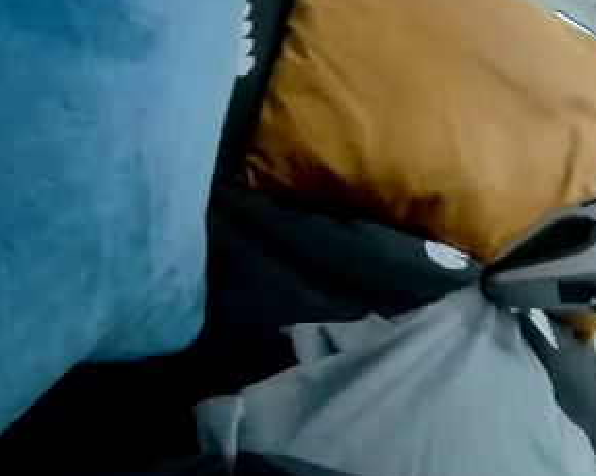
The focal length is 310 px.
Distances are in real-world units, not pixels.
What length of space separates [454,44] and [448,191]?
0.532 feet

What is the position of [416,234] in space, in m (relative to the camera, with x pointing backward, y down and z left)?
(-0.349, -0.006, -0.130)

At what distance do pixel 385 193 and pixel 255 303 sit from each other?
7.48 inches

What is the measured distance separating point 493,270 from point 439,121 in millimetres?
167

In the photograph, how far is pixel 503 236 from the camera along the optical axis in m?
0.329

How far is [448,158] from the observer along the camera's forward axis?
12.83 inches

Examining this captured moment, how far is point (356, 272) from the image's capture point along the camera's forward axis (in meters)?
0.278

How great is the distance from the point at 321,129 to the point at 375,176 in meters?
0.073

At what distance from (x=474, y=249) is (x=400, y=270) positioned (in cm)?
10.5

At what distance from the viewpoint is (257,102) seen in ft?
1.091

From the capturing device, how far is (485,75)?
318 mm

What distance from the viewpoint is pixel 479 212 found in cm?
32.8

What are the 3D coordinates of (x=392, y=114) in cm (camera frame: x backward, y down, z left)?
(-32.9, -12.8, -9.9)

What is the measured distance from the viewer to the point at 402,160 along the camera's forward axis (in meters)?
0.330

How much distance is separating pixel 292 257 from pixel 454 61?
0.275 metres

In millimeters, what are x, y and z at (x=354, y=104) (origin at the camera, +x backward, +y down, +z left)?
(-332, -140, -62)

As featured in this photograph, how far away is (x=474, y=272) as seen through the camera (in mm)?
326

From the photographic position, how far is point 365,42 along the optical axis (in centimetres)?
33.2
